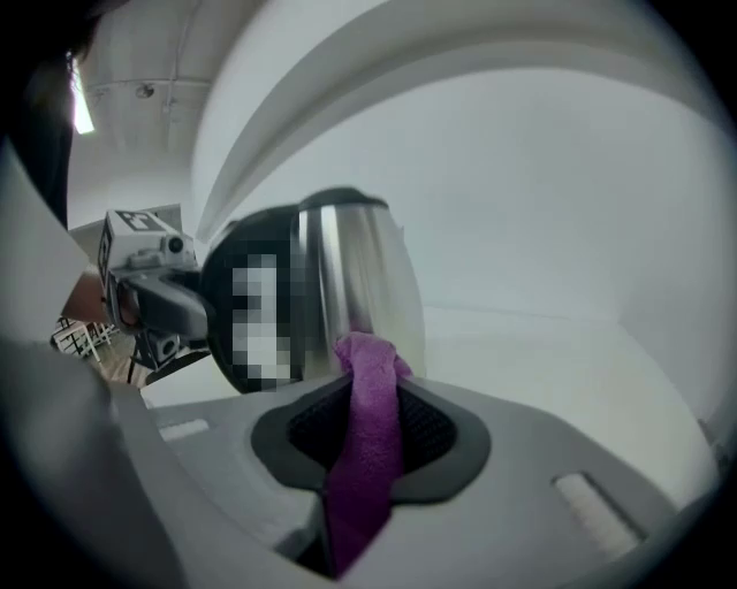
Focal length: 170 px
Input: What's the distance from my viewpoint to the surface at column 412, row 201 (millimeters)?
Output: 376 millimeters
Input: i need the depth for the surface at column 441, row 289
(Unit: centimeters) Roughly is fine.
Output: 40 centimeters
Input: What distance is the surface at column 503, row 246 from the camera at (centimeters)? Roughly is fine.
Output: 30 centimeters
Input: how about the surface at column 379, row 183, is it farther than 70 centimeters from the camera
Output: no
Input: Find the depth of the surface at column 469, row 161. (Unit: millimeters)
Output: 281 millimeters
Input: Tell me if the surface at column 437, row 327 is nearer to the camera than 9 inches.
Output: no
